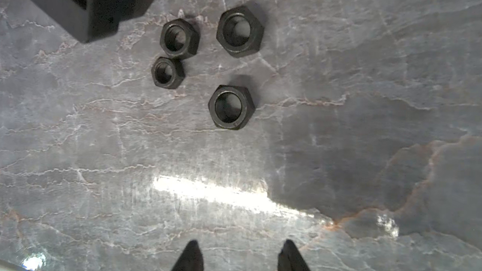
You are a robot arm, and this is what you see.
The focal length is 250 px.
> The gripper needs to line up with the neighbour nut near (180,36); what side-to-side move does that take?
Estimate: 37 mm left.
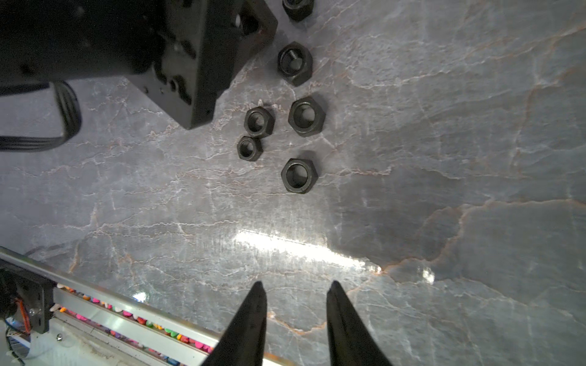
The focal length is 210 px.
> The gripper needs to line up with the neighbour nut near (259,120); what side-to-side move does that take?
Estimate: 29 mm left.
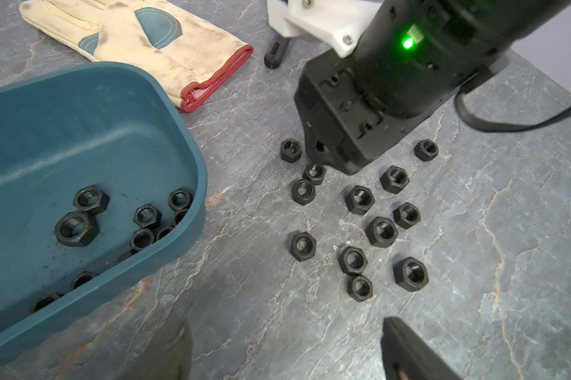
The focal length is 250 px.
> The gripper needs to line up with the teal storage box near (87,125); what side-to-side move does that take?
Estimate: 178 mm left.
